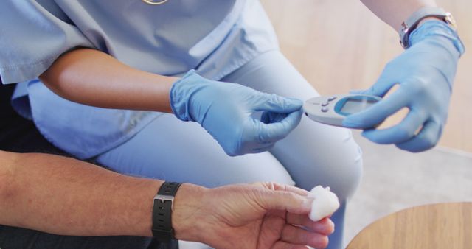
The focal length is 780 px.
the glucometer white casing tip-to-tip length:
0.085 metres
the cotton ball physical width:
0.036 metres
the black wristwatch - width:
0.022 metres
